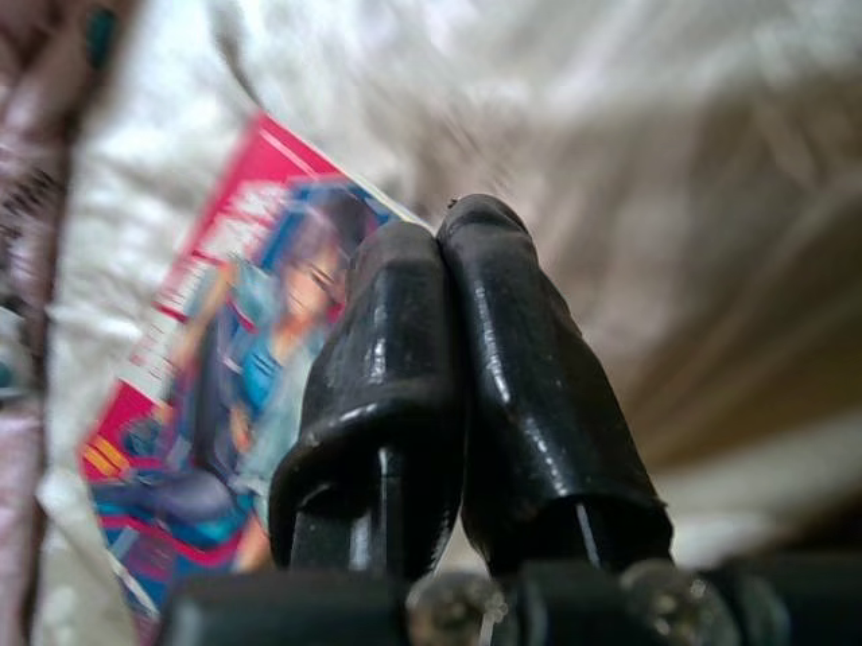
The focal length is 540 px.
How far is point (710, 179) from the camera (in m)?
0.150
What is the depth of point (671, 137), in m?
0.154
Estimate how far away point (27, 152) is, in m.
0.441
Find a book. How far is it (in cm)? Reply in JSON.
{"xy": [201, 404], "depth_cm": 22.5}
